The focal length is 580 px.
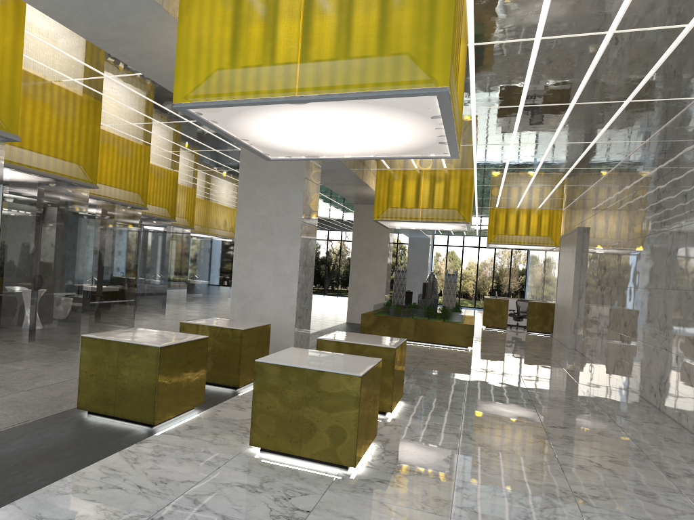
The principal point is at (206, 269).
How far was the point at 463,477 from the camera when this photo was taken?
677cm

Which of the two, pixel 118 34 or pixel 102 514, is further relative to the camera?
pixel 118 34

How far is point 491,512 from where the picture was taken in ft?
19.0

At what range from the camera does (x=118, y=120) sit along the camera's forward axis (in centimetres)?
1536

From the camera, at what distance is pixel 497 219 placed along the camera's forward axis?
28157mm

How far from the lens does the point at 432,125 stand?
23.0 ft

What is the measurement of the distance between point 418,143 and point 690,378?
22.2 feet

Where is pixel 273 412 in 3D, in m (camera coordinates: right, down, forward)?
(0.80, 1.73, 6.95)

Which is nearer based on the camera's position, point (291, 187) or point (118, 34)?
point (118, 34)

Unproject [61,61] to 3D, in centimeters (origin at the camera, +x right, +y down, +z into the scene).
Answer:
(-272, -392, 1092)

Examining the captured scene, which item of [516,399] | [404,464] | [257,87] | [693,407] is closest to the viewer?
[257,87]

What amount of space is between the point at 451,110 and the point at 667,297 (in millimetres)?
8591

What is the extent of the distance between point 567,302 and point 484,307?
17.9ft

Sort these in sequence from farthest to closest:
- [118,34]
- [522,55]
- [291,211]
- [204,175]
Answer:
[204,175] → [291,211] → [522,55] → [118,34]

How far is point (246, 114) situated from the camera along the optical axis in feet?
23.2

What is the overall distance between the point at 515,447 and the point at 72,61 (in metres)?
9.77

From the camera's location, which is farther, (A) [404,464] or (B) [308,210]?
(B) [308,210]

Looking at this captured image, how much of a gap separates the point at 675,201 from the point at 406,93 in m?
9.15

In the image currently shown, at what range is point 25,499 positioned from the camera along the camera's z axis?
5.34 metres

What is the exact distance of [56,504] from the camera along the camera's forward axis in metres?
5.29

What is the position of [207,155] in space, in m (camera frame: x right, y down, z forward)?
(0.03, -3.84, 19.55)

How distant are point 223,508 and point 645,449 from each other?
6975 mm

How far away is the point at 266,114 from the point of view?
7.02 m
